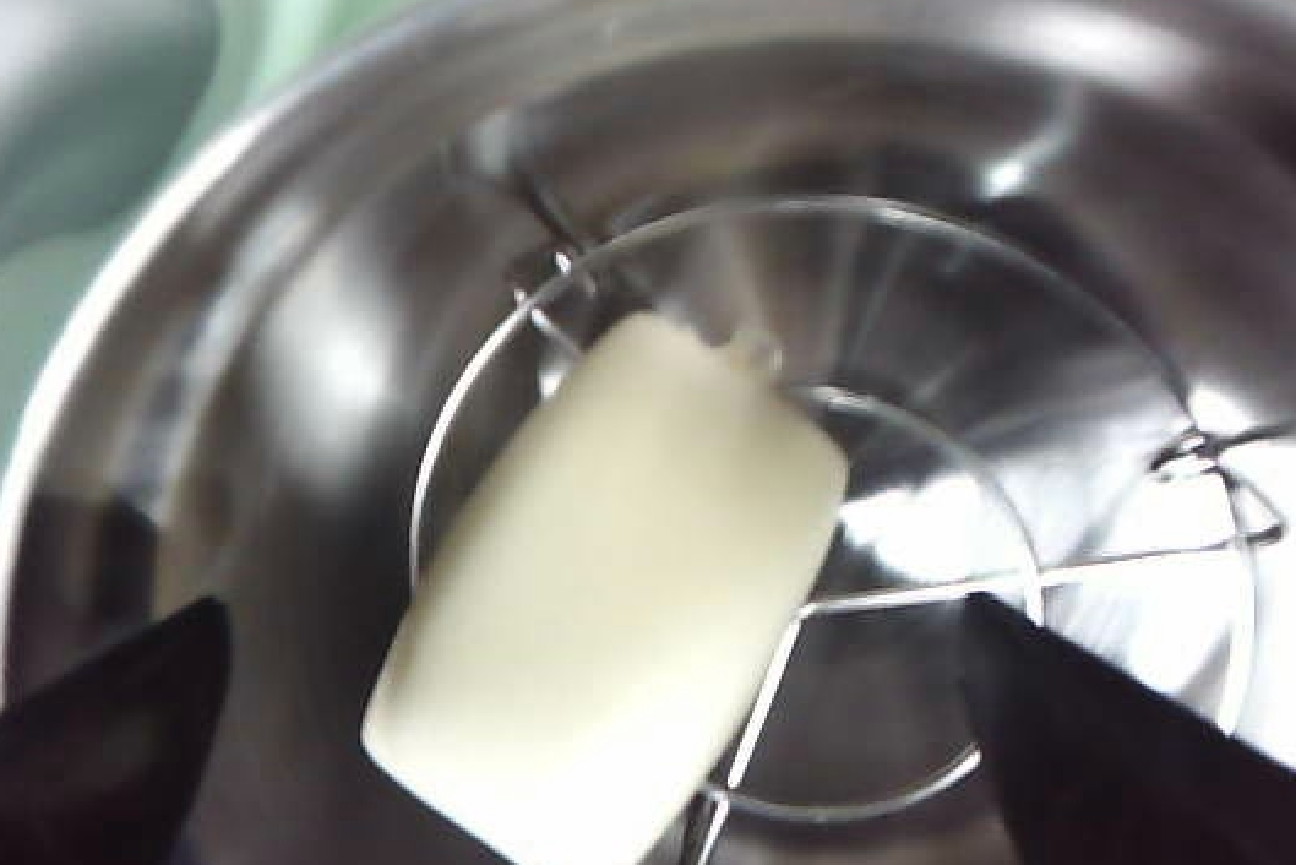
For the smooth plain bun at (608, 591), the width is 3.6 cm.
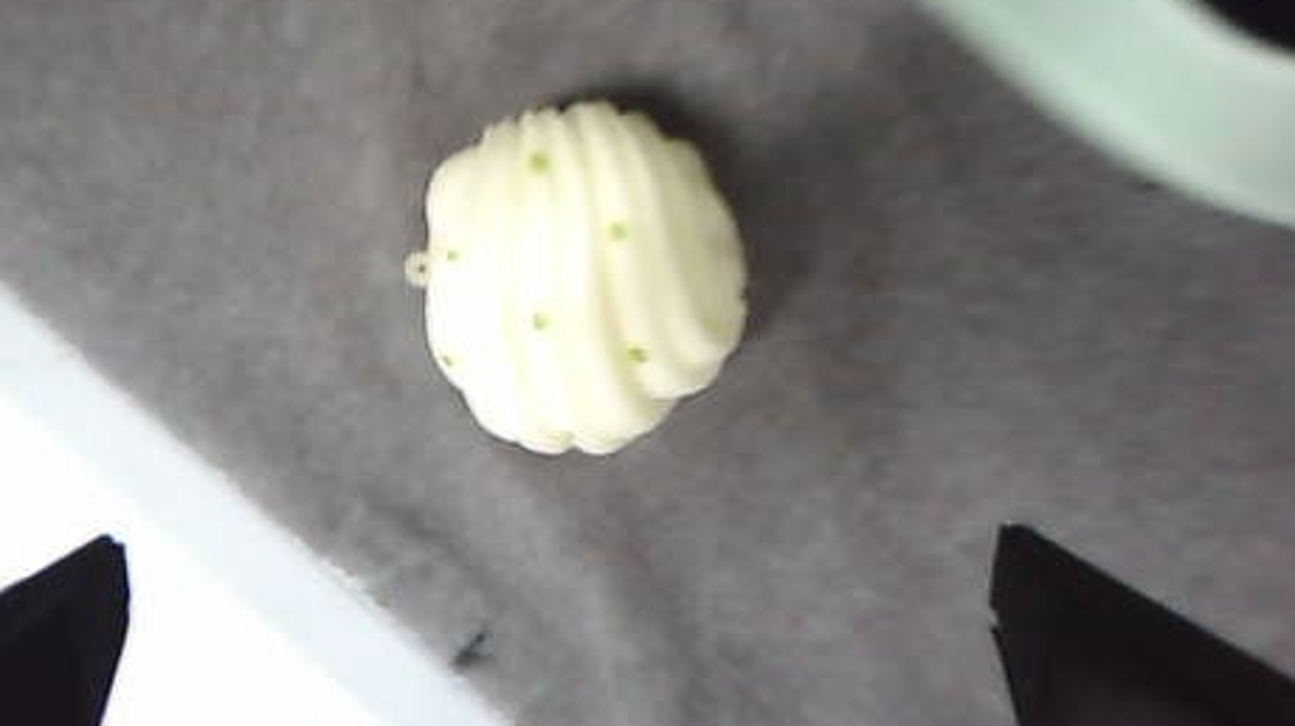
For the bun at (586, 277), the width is 5.4 cm.
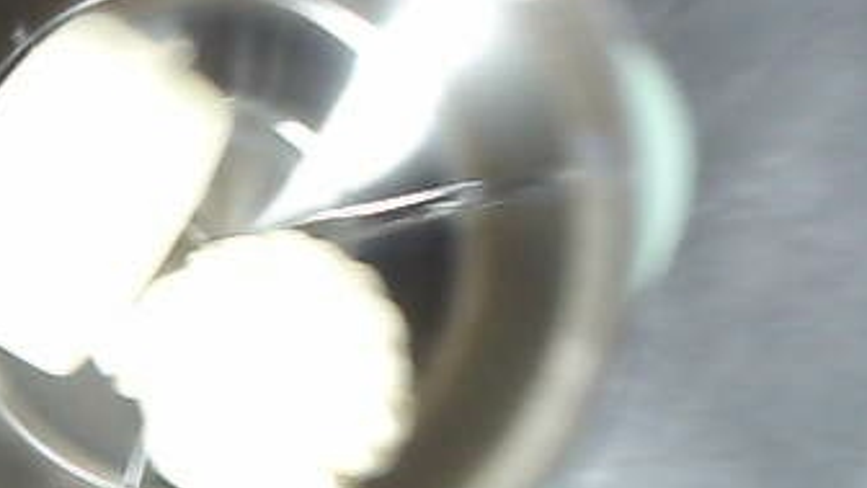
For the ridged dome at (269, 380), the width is 5.4 cm.
